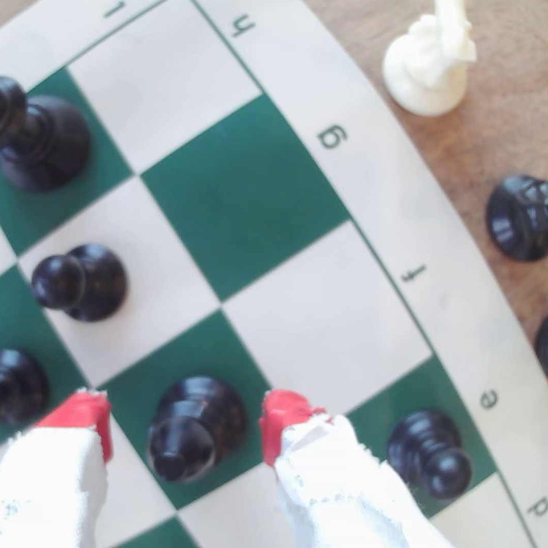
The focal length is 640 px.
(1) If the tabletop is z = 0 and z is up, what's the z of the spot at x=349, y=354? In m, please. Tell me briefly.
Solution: It's 0.000 m up.
